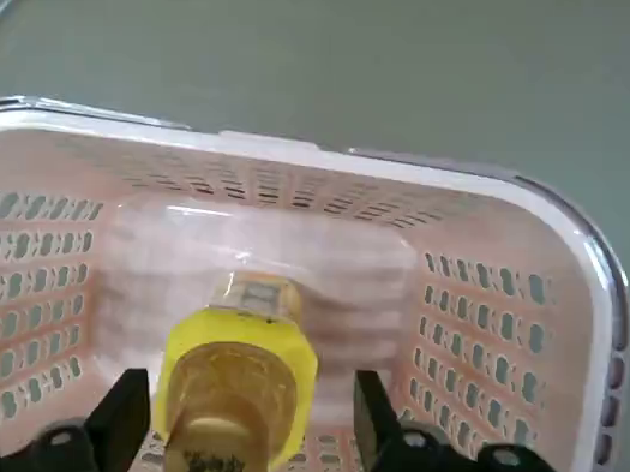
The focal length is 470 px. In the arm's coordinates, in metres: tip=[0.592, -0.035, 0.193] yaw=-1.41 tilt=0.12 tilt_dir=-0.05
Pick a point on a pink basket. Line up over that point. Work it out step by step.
Pink basket: pixel (516, 197)
Spot straight below the gripper: (253, 385)
Gap right in the image ≈ 0.100 m
Gap up in the image ≈ 0.065 m
Image right, in the arm's axes = (cos(yaw), sin(yaw)) = (cos(-1.41), sin(-1.41)) = (0.160, -0.987)
Image up, in the arm's axes = (-sin(yaw), cos(yaw)) = (0.987, 0.160)
Move = gap right * image right + gap up * image up = 0.100 * (0.160, -0.987) + 0.065 * (0.987, 0.160) = (0.080, -0.088) m
Goal = tip + move = (0.592, -0.035) + (0.080, -0.088) = (0.672, -0.123) m
Length of the move = sqrt(0.080^2 + (-0.088)^2) = 0.119 m
Already lined up (within 0.02 m)? 0.119 >= 0.02, so no
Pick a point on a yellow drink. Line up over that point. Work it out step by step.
Yellow drink: pixel (238, 390)
Spot straight below the gripper: (253, 385)
Gap right in the image ≈ -0.005 m
Gap up in the image ≈ 0.002 m
Image right, in the arm's axes = (cos(yaw), sin(yaw)) = (cos(-1.41), sin(-1.41)) = (0.160, -0.987)
Image up, in the arm's axes = (-sin(yaw), cos(yaw)) = (0.987, 0.160)
Move = gap right * image right + gap up * image up = -0.005 * (0.160, -0.987) + 0.002 * (0.987, 0.160) = (0.001, 0.005) m
Goal = tip + move = (0.592, -0.035) + (0.001, 0.005) = (0.593, -0.030) m
Length of the move = sqrt(0.001^2 + 0.005^2) = 0.005 m
Already lined up (within 0.02 m)? 0.005 < 0.02, so yes
